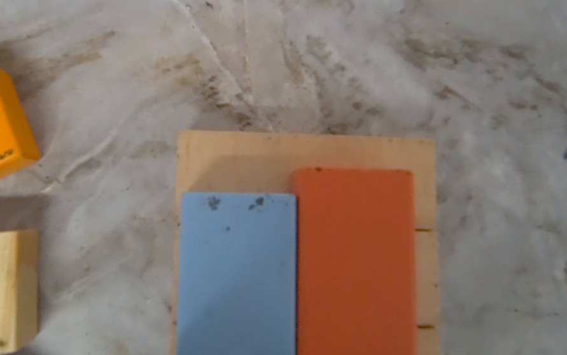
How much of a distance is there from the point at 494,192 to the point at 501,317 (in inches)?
1.45

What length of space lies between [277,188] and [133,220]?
4.6 centimetres

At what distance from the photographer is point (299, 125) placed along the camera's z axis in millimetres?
139

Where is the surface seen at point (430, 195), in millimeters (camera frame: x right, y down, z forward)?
(41, 5, 129)

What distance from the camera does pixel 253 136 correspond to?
12.2cm

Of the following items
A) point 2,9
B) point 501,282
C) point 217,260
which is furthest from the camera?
point 501,282

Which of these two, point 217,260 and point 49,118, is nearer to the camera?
point 217,260

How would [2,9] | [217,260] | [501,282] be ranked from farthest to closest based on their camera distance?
[501,282]
[2,9]
[217,260]

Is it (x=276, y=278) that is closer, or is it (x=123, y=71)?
(x=276, y=278)

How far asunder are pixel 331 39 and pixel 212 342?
0.10 m

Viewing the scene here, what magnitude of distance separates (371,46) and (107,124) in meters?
0.09

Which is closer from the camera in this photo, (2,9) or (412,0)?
(2,9)

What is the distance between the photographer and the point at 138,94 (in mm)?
132

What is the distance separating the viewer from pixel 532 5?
154 mm

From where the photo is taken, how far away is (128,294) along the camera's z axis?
0.419ft

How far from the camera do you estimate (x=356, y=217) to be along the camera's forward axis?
11.0cm

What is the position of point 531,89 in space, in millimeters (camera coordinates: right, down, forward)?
(82, -28, 152)

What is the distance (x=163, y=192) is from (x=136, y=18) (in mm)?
54

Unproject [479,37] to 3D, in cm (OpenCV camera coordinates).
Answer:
(6.5, -4.4, 15.1)

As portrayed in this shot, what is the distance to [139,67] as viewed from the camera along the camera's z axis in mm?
132

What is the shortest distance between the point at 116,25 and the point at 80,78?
20 millimetres

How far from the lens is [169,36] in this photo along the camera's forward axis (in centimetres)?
13.4

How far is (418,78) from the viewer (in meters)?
0.15
